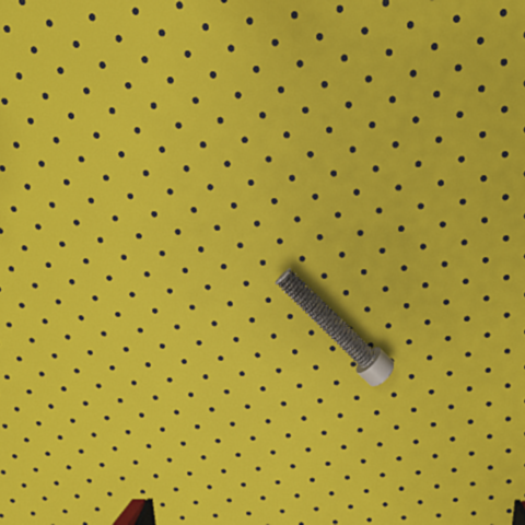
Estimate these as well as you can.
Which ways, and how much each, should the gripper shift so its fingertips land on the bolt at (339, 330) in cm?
0.5 centimeters right, then 1.1 centimeters up, then 11.6 centimeters forward

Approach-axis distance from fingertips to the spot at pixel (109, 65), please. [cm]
around 13.1 centimeters

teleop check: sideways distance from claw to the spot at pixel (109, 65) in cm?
11.1 centimeters left

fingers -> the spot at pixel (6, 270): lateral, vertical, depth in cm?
18.3 centimeters left, then 3.9 centimeters up, then 13.2 centimeters forward

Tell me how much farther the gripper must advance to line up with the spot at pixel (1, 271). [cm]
around 13.3 centimeters

